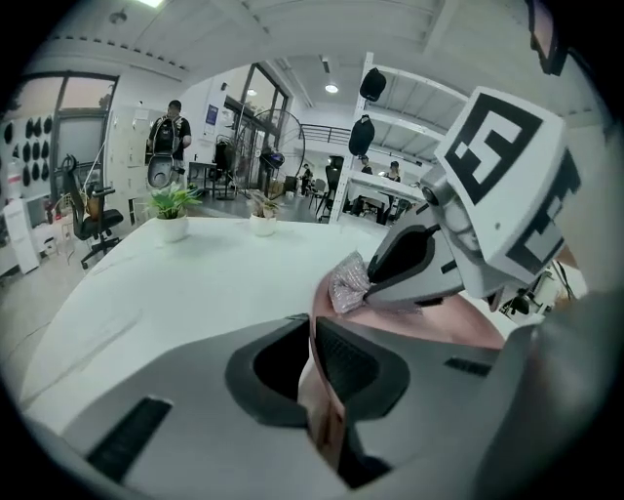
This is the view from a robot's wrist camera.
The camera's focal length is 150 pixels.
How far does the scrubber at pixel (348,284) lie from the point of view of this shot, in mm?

That's 157 mm.

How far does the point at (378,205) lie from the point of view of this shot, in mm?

That's 2058 mm.

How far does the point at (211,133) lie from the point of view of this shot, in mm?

That's 2415 mm.

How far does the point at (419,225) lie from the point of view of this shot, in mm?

That's 117 mm.

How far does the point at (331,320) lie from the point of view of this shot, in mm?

That's 100 mm.

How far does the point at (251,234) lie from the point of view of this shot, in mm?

That's 307 mm.

